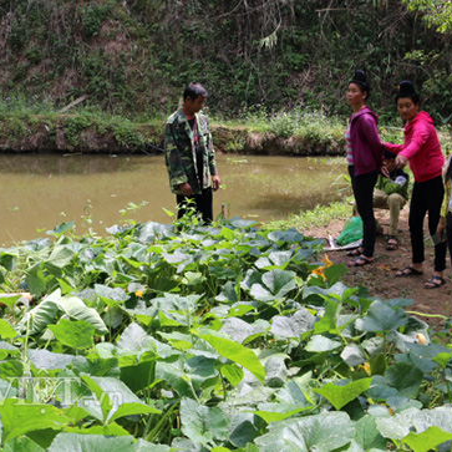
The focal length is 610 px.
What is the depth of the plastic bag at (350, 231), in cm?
597.7
